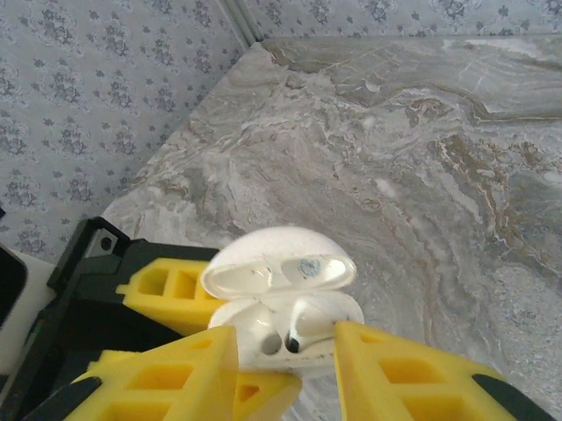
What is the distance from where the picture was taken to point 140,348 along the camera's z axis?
149 millimetres

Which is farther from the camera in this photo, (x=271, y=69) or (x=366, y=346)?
(x=271, y=69)

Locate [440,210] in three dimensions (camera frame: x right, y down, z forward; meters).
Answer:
(0.154, 0.000, 0.333)

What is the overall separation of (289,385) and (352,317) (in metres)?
0.03

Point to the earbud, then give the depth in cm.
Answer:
(299, 331), 9.5 cm

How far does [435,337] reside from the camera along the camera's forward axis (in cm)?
27.4

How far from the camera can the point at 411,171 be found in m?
0.37

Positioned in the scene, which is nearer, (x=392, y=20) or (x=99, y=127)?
(x=392, y=20)

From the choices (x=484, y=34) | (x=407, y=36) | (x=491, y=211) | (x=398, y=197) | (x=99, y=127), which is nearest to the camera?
(x=491, y=211)

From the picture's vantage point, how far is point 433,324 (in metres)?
0.28

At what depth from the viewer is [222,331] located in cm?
8.5

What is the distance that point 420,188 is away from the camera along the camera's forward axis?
1.170 feet

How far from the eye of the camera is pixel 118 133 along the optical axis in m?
0.63

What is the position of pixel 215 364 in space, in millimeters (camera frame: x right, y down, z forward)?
(-14, 32, 70)

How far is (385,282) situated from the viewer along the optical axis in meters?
0.32

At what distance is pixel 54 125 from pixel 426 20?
0.60m

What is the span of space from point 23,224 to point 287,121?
46.6cm

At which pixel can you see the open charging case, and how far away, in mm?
(250, 320), 105 mm

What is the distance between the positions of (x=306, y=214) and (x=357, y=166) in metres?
0.09
